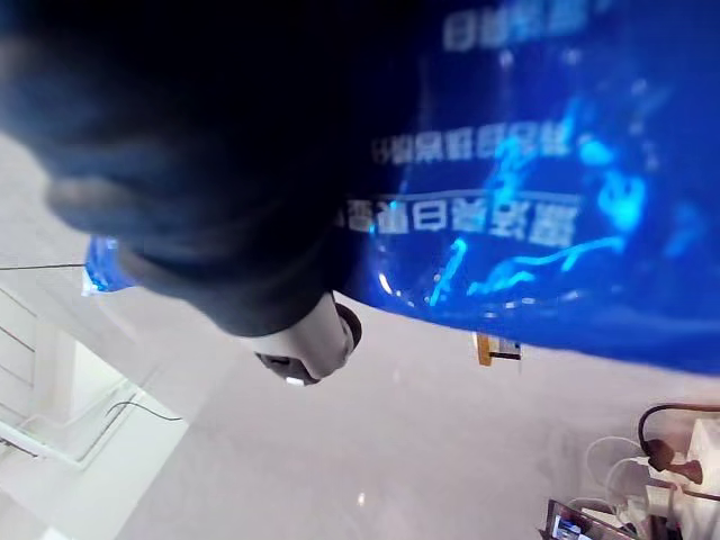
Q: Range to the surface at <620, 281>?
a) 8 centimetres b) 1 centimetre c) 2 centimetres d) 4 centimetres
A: a) 8 centimetres
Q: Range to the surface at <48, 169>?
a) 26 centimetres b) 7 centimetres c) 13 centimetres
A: b) 7 centimetres
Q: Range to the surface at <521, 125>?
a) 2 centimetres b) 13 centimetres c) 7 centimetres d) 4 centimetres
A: c) 7 centimetres
